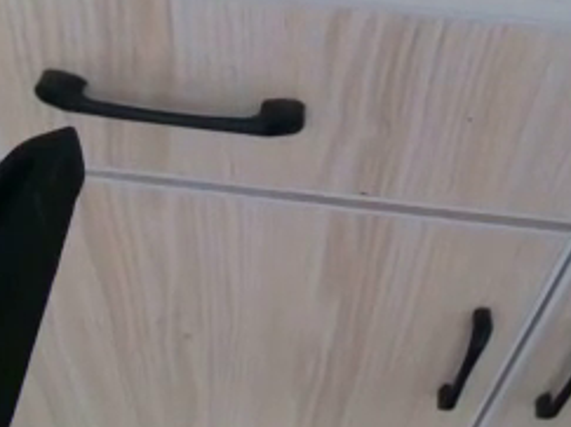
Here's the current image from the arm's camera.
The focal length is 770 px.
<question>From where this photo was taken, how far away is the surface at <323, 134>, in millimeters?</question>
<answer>Roughly 385 mm</answer>
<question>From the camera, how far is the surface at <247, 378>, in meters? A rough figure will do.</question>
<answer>Roughly 0.60 m</answer>
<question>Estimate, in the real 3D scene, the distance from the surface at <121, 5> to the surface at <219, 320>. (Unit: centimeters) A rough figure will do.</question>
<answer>Roughly 26 cm</answer>
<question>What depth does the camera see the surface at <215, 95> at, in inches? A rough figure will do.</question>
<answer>Roughly 15 in</answer>
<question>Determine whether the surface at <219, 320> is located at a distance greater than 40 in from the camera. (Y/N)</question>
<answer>N</answer>
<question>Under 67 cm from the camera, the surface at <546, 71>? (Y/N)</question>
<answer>Y</answer>
